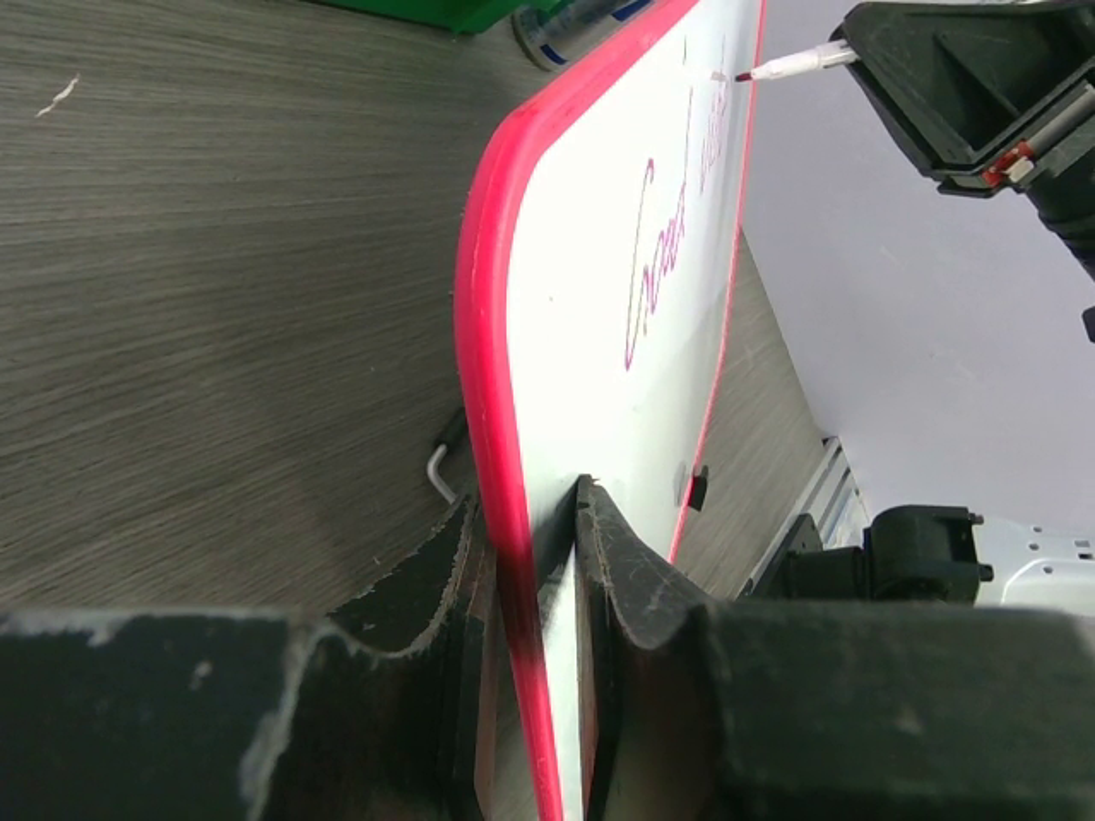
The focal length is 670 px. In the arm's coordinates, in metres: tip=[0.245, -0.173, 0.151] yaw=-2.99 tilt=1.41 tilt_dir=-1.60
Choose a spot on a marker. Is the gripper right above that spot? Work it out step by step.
Marker: at (830, 55)
Spot straight below the gripper: (244, 585)
Error right in the picture ≈ 0.120 m
Error up in the picture ≈ 0.215 m
Picture right, in the arm's axes = (cos(yaw), sin(yaw)) = (cos(-2.99), sin(-2.99)) = (-0.989, -0.151)
Picture up, in the arm's axes = (-sin(yaw), cos(yaw)) = (0.151, -0.989)
Move = error right × picture right + error up × picture up = 0.120 × (-0.989, -0.151) + 0.215 × (0.151, -0.989) = (-0.086, -0.231) m
Goal = tip + move = (0.245, -0.173) + (-0.086, -0.231) = (0.159, -0.404) m
Length of the move = √((-0.086)² + (-0.231)²) = 0.246 m
Lined up (within 0.02 m)? 0.246 ≥ 0.02, so no
